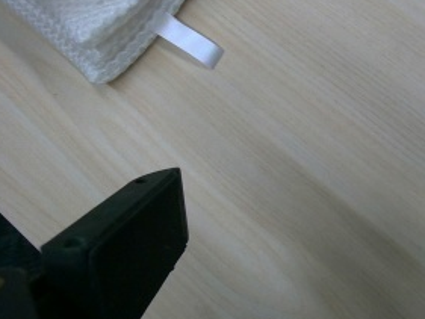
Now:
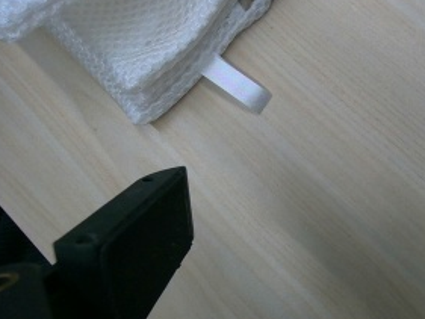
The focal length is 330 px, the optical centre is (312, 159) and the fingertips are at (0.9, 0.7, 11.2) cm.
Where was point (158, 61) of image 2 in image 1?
[109, 15]
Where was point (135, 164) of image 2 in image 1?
[96, 124]
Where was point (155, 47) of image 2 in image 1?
[106, 4]
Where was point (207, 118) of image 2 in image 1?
[164, 76]
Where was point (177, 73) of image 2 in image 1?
[132, 31]
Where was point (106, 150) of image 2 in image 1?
[69, 115]
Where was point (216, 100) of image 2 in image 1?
[172, 59]
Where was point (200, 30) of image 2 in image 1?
out of view
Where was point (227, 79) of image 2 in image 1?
[182, 38]
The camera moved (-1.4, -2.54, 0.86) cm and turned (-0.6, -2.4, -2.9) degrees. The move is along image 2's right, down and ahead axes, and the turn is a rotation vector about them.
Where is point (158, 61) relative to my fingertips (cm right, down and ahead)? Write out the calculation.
Same point in image 1: (109, 15)
Lens distortion: small
With the camera's turn undone = (109, 15) rotated by (0.6, 2.4, 2.9) degrees = (134, 5)
Shift in y = 5 − 61 = -56 px
Pixels from centre = 5 − 159 = -154 px
Depth = (focal length × move down − pixels from centre × move ahead) ÷ shift = (330 × (-2.54) − (-154) × 0.86) ÷ (-56) = (-838.2 − (-132.44)) ÷ (-56) = -705.76 ÷ (-56) = 12.6 cm
Right of the camera = (x − centre x) × depth ÷ focal length = (158 − 312) × 12.6 ÷ 330 = -5.9 cm
Down from the camera = (y − centre y) × depth ÷ focal length = (61 − 159) × 12.6 ÷ 330 = -3.7 cm
Offset = (right, down, depth) − fingertips = (-5.9, -3.7, 12.6) − (0.9, 0.7, 11.2) = (-6.8, -4.4, 1.4) cm
Between the fingers? no
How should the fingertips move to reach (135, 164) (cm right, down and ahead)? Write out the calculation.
Same point in image 1: (96, 124)
Lens distortion: small
With the camera's turn undone = (96, 124) rotated by (0.6, 2.4, 2.9) degrees = (117, 111)
Shift in y = 111 − 164 = -53 px
Pixels from centre = 111 − 159 = -48 px
Depth = (focal length × move down − pixels from centre × move ahead) ÷ shift = (330 × (-2.54) − (-48) × 0.86) ÷ (-53) = (-838.2 − (-41.28)) ÷ (-53) = -796.92 ÷ (-53) = 15.0 cm
Right of the camera = (x − centre x) × depth ÷ focal length = (135 − 312) × 15.0 ÷ 330 = -8.0 cm
Down from the camera = (y − centre y) × depth ÷ focal length = (164 − 159) × 15.0 ÷ 330 = 0.2 cm
Offset = (right, down, depth) − fingertips = (-8.0, 0.2, 15.0) − (0.9, 0.7, 11.2) = (-8.9, -0.5, 3.8) cm
Between the fingers? no
